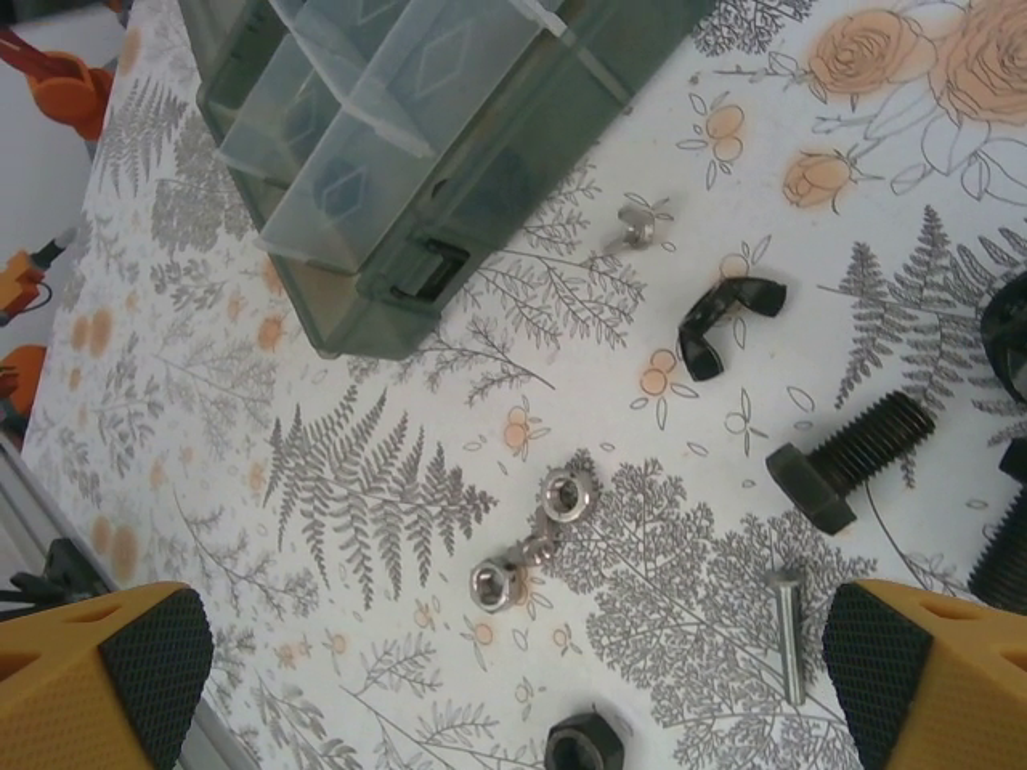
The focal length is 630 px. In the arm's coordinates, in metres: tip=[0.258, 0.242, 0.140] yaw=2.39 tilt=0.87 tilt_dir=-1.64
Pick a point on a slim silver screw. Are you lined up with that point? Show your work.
Slim silver screw: pixel (782, 581)
Spot straight below the gripper: (763, 550)
Gap right in the picture ≈ 0.008 m
Gap up in the picture ≈ -0.008 m
Picture right, in the arm's axes = (cos(yaw), sin(yaw)) = (cos(2.39), sin(2.39)) = (-0.731, 0.683)
Picture up, in the arm's axes = (-sin(yaw), cos(yaw)) = (-0.683, -0.731)
Move = gap right × picture right + gap up × picture up = 0.008 × (-0.731, 0.683) + (-0.008) × (-0.683, -0.731) = (0.000, 0.011) m
Target = tip + move = (0.258, 0.242) + (0.000, 0.011) = (0.258, 0.253) m
Distance to move = √(0.000² + 0.011²) = 0.011 m
Lined up (within 0.02 m)? 0.011 < 0.02, so yes
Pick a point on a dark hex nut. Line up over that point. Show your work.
Dark hex nut: pixel (583, 741)
Spot straight below the gripper: (763, 550)
Gap right in the picture ≈ -0.057 m
Gap up in the picture ≈ -0.063 m
Picture right, in the arm's axes = (cos(yaw), sin(yaw)) = (cos(2.39), sin(2.39)) = (-0.731, 0.683)
Picture up, in the arm's axes = (-sin(yaw), cos(yaw)) = (-0.683, -0.731)
Move = gap right × picture right + gap up × picture up = -0.057 × (-0.731, 0.683) + (-0.063) × (-0.683, -0.731) = (0.085, 0.007) m
Target = tip + move = (0.258, 0.242) + (0.085, 0.007) = (0.343, 0.249) m
Distance to move = √(0.085² + 0.007²) = 0.085 m
Already lined up (within 0.02 m)? 0.085 ≥ 0.02, so no
